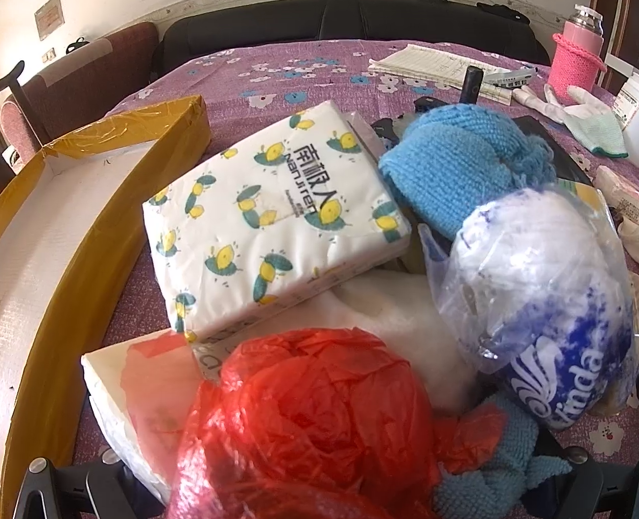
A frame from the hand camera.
(1) Tell me the distance from the viewpoint to the surface at (364, 26). [mm]
Solution: 1084
(2) camera to the surface at (287, 109) distance pls
[mm]
Solution: 264
(3) I want to know how far the surface at (364, 26) is from the surface at (232, 175). [mm]
Solution: 1421
(4) hey which is further back, the surface at (368, 316) or the surface at (78, 340)
Solution: surface at (78, 340)
(5) Could you work out the distance between the surface at (368, 316) and the surface at (287, 109), in mm?
Solution: 241
(6) Which sits further from the lens, the surface at (361, 403) or the surface at (232, 175)?
Solution: surface at (232, 175)
(7) Depth reading at the surface at (128, 422), in mm?
Solution: 62
